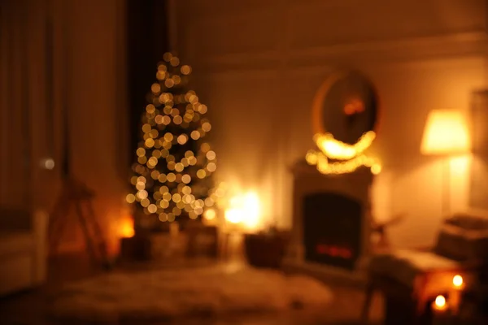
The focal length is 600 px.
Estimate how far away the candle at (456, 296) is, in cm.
413.3
